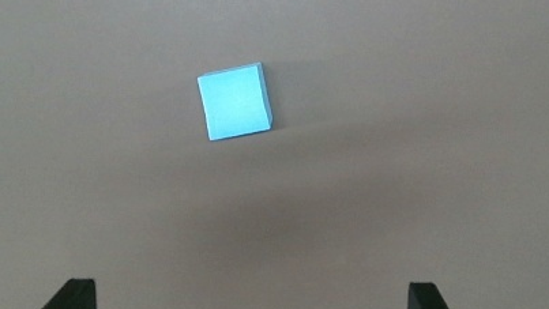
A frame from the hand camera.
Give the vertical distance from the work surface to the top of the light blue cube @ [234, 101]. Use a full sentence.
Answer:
The top of the light blue cube @ [234, 101] is 1.8 inches above the work surface.
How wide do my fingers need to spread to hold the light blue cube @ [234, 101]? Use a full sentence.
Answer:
The true width of the light blue cube @ [234, 101] is 2.4 inches.
